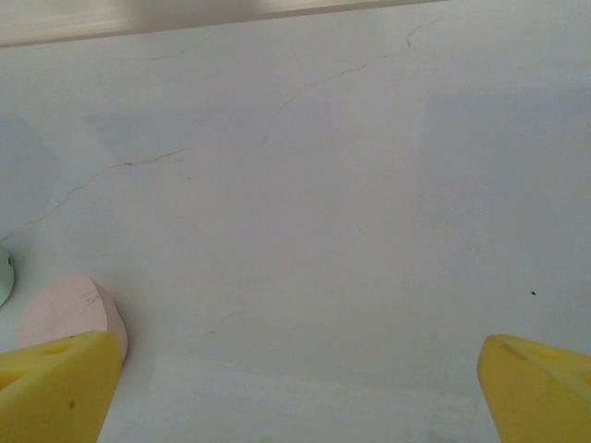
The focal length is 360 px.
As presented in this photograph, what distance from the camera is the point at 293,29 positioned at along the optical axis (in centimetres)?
36.5

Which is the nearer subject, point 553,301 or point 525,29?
point 553,301

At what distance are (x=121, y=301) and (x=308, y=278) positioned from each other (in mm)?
104

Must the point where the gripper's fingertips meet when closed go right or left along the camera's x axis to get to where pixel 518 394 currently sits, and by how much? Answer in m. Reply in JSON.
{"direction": "right", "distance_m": 0.048}

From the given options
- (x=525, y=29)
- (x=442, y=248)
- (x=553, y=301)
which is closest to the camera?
(x=553, y=301)

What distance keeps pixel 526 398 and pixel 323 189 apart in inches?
6.31

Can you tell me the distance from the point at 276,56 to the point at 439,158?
19.4 centimetres

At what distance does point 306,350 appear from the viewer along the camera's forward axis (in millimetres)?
163

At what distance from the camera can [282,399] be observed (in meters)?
0.15

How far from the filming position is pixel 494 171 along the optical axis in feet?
0.68

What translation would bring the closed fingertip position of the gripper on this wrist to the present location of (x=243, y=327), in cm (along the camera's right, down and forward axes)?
(-2.6, 1.8, 8.2)

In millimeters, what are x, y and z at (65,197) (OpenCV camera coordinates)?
(-167, -16, 263)

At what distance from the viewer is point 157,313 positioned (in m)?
0.19

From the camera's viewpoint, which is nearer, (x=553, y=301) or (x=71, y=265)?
(x=553, y=301)

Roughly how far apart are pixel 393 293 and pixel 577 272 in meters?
0.08

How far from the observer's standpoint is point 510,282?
16.5cm

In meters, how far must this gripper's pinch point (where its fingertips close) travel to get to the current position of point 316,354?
0.07

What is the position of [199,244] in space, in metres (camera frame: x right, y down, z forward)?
(-0.054, 0.014, 0.213)

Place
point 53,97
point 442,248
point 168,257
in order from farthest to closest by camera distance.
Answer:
point 53,97 > point 168,257 > point 442,248

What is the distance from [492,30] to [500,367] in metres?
0.31

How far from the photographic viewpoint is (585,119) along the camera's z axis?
0.719 ft

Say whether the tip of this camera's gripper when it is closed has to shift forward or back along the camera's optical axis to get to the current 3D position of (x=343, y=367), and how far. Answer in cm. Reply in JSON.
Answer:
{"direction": "forward", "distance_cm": 6.2}

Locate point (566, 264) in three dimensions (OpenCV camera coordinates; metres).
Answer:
(0.127, 0.021, 0.166)

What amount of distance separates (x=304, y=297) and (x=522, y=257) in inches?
4.19

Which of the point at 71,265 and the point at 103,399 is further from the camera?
the point at 71,265

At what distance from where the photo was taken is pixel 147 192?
0.25 meters

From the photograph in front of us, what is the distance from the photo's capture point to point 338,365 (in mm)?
156
